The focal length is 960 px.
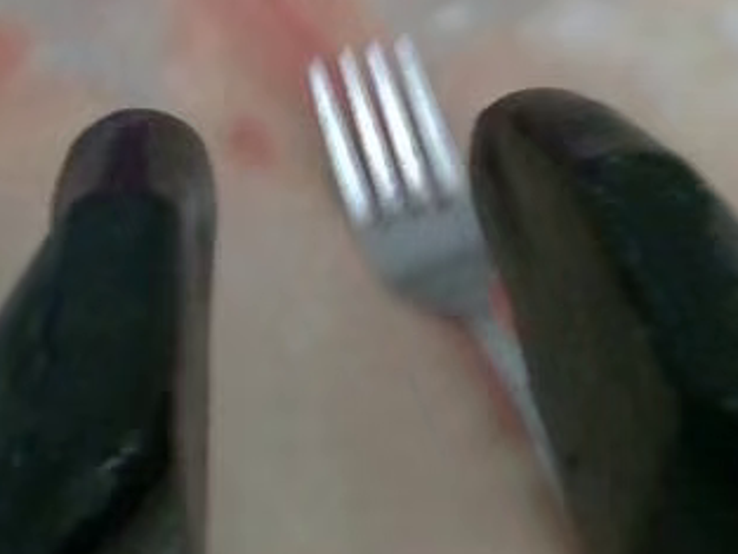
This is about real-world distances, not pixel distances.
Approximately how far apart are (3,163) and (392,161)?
0.079m

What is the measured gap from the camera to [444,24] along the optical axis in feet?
0.695

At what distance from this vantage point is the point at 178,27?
0.678 feet

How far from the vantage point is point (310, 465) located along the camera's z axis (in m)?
0.158

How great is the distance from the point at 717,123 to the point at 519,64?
0.042 metres

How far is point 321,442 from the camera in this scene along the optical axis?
6.32 inches

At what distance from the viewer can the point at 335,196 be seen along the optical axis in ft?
0.604

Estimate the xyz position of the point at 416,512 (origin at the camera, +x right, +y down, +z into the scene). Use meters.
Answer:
(0.007, 0.037, 0.156)

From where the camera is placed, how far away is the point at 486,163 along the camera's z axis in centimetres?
11.3

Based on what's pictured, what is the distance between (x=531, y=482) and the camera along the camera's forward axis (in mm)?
161

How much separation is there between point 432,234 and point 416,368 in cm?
2.8

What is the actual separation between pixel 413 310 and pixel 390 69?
58 millimetres

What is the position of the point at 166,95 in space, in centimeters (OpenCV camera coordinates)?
(-4.3, -3.8, 19.6)

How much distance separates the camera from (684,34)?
0.218 metres

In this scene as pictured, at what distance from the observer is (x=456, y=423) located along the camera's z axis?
0.540 ft

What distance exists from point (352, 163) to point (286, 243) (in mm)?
23

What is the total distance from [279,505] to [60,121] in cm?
9.2

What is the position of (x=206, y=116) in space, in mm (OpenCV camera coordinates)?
(-34, -33, 193)
